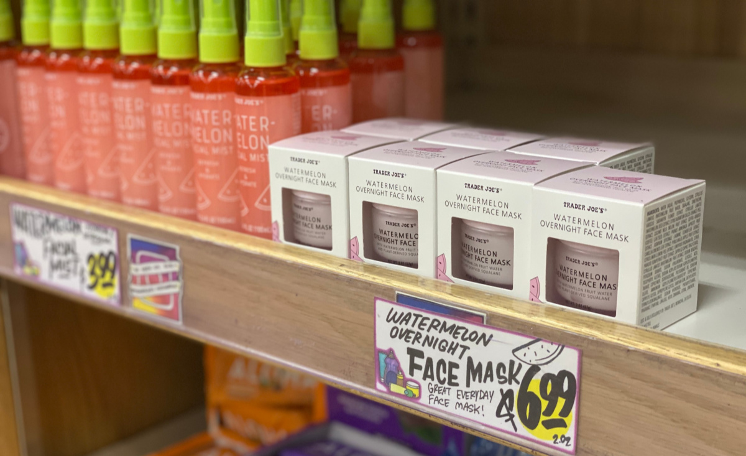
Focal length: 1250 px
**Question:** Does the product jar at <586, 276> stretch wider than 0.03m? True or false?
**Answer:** true

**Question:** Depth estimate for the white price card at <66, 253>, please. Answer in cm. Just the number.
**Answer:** 97.1

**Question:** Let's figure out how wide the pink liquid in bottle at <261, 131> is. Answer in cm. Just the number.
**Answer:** 4.2

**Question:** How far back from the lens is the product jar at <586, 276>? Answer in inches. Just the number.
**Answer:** 27.5

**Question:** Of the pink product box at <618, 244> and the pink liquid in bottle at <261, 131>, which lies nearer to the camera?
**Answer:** pink product box

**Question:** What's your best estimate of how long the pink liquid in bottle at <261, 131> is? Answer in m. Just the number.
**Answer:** 0.111

